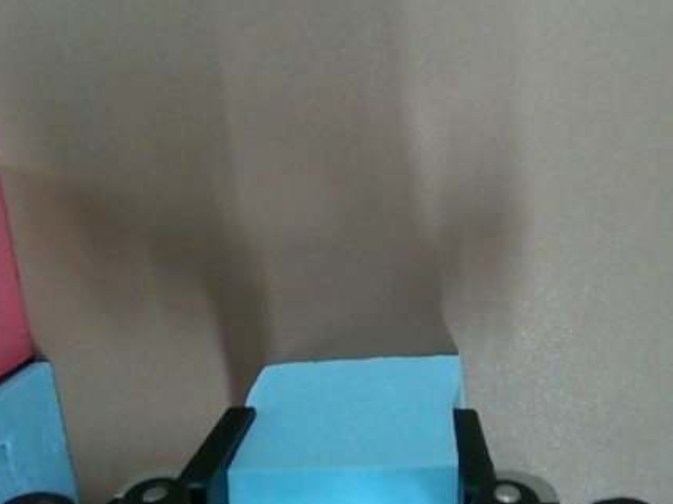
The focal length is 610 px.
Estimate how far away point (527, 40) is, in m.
0.163
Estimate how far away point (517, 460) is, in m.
0.188
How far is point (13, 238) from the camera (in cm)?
18.2
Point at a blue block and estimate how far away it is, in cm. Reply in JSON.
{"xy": [342, 473], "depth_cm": 12.8}
